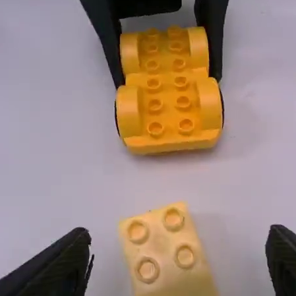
Which way should you move, and how far in each direction, so you point directly at the pale brick at column 167, row 261? In inches, please.
left: 0.2 inches and down: 0.6 inches
